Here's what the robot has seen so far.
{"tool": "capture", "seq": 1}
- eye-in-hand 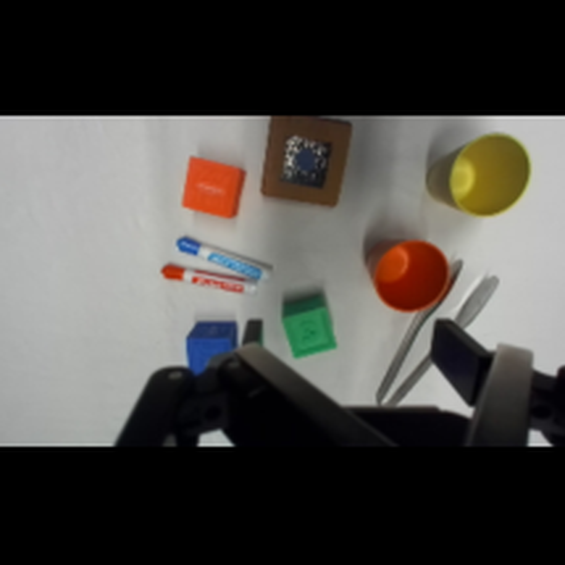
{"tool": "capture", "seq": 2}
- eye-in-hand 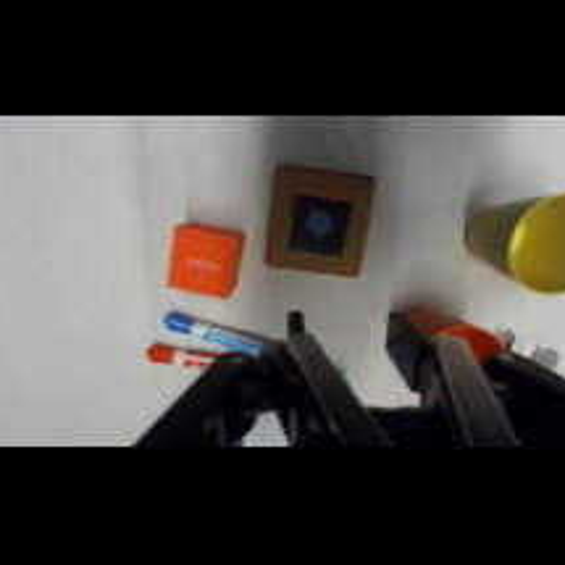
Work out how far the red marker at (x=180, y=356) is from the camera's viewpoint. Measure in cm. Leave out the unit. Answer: 34.4
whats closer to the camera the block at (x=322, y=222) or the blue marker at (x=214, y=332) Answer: block
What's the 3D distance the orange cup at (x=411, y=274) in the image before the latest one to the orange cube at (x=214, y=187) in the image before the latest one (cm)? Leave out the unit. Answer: 26.5
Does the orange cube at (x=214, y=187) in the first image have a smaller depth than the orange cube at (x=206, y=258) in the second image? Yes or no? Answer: no
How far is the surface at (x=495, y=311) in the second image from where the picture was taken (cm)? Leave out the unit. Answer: 34.3
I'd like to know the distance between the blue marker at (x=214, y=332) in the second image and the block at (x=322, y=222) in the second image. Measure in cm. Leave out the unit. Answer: 16.1
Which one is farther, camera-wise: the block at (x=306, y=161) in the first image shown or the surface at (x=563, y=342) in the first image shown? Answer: surface at (x=563, y=342) in the first image shown
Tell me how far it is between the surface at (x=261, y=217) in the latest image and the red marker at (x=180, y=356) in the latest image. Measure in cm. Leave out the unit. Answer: 17.3
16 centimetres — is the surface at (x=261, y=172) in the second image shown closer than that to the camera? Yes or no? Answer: no
